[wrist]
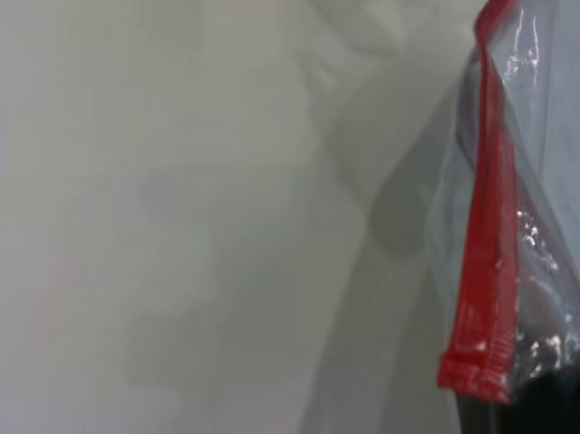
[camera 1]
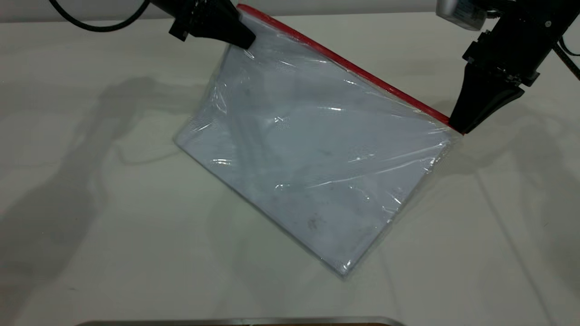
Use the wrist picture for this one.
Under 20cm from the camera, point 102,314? No.
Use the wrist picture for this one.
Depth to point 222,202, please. 29.9cm.
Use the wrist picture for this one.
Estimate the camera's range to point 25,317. 25.4cm.
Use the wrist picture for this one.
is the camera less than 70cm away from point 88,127 Yes.
